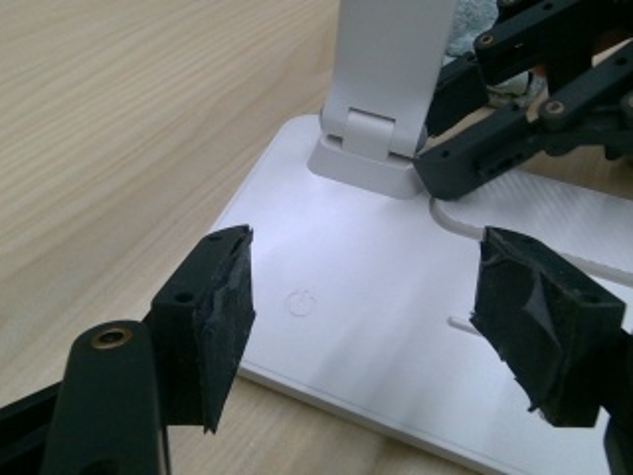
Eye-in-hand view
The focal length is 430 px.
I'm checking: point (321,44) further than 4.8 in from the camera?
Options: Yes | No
Yes
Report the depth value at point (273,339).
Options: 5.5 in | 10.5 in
5.5 in
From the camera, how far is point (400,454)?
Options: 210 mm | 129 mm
129 mm
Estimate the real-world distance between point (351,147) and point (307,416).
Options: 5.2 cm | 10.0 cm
10.0 cm
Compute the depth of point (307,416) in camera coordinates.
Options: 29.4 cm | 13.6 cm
13.6 cm
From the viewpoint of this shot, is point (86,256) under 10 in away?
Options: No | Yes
Yes
